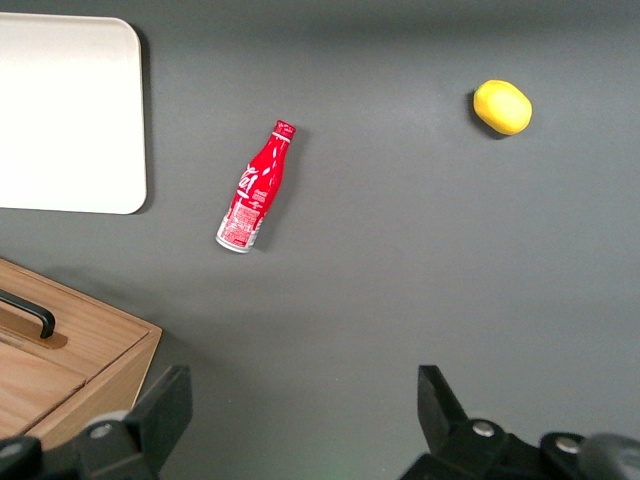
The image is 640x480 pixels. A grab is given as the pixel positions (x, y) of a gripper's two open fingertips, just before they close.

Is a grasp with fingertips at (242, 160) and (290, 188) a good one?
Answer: Yes

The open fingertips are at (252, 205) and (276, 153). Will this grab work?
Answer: No

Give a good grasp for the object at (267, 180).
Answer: [[238, 175], [283, 197]]

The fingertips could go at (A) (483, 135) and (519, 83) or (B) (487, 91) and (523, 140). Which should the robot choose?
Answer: A

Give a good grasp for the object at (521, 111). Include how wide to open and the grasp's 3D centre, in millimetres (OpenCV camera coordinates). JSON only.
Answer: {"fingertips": [[478, 129], [519, 88]], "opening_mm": 73, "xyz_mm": [233, -176, 511]}

